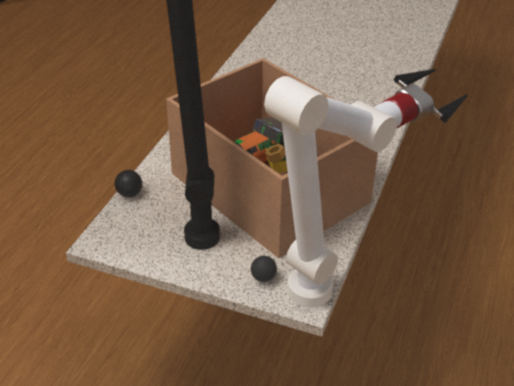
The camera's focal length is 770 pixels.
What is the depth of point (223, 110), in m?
1.927
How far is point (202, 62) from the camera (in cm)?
361.3
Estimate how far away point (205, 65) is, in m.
3.590
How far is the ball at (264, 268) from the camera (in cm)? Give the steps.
True size ≈ 5.4 cm
Edge pixels: (250, 268), (276, 268)
Apparent size = 276 − 250 = 26 px
Distance from the camera = focal length × true size / apparent size = 770 × 5.4 / 26 = 159.9 cm
